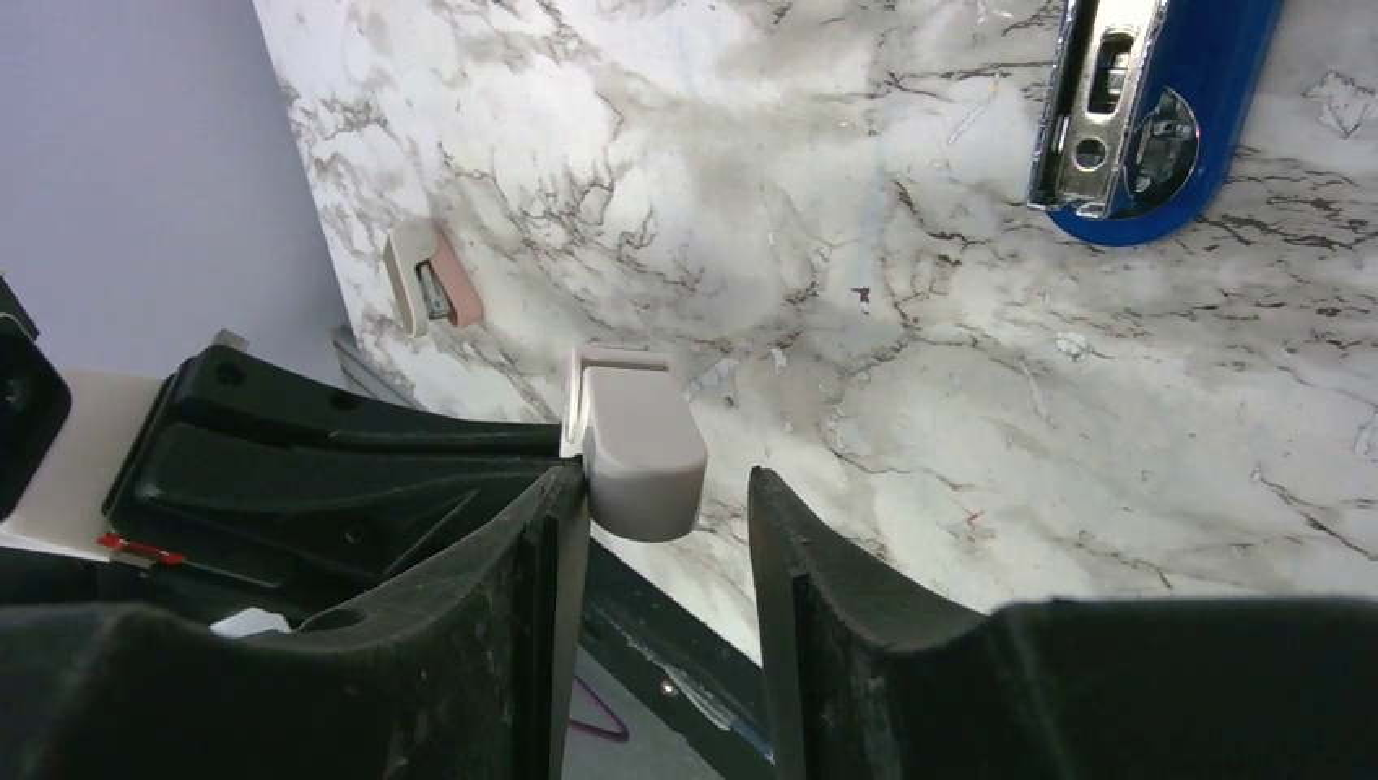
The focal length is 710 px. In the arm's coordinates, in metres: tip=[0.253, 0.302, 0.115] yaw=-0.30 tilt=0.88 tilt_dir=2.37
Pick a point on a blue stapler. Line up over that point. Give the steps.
Blue stapler: pixel (1161, 57)
Where the gripper would land: (668, 483)
Offset right in the image ≈ 0.050 m
Offset up in the image ≈ 0.079 m
Image right, in the arm's axes = (cos(yaw), sin(yaw)) = (cos(-0.30), sin(-0.30)) = (0.955, -0.296)
Image up, in the arm's axes = (-sin(yaw), cos(yaw)) = (0.296, 0.955)
Move = offset right × image right + offset up × image up = 0.050 × (0.955, -0.296) + 0.079 × (0.296, 0.955) = (0.071, 0.061) m
New position = tip + move = (0.253, 0.302) + (0.071, 0.061) = (0.324, 0.363) m
Distance to move = √(0.071² + 0.061²) = 0.094 m
Lined up already (within 0.02 m)? 0.094 ≥ 0.02, so no
